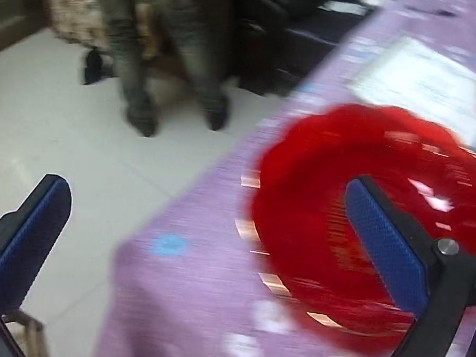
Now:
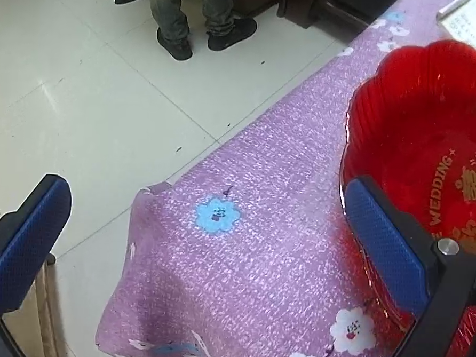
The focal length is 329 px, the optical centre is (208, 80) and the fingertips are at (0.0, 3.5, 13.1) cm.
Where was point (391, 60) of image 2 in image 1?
[291, 128]
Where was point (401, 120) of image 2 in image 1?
[301, 170]
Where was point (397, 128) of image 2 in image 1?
[299, 175]
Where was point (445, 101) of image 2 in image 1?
[344, 151]
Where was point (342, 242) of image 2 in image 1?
[264, 257]
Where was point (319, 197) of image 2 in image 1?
[245, 229]
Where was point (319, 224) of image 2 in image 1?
[245, 247]
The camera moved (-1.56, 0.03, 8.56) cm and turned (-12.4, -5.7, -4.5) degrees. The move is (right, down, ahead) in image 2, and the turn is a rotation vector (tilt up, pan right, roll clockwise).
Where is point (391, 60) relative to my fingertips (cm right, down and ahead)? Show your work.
Same point in image 1: (291, 128)
Lens distortion: too large to triangulate
Depth: about 16.9 cm
Right of the camera: about 10.6 cm
Down from the camera: about -1.2 cm
From the fingertips = (right, down, depth) - fingertips = (10.6, -1.2, 16.9) - (0.0, 3.5, 13.1) = (10.6, -4.7, 3.8) cm
Would the fingertips close on that exact spot? no
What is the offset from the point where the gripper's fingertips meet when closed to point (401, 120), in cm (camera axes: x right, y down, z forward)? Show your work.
Same point in image 1: (301, 170)
Lens distortion: too large to triangulate
Depth: about 17.4 cm
Right of the camera: about 11.7 cm
Down from the camera: about 2.5 cm
From the fingertips = (right, down, depth) - fingertips = (11.7, 2.5, 17.4) - (0.0, 3.5, 13.1) = (11.7, -1.0, 4.3) cm
Would the fingertips close on that exact spot? no
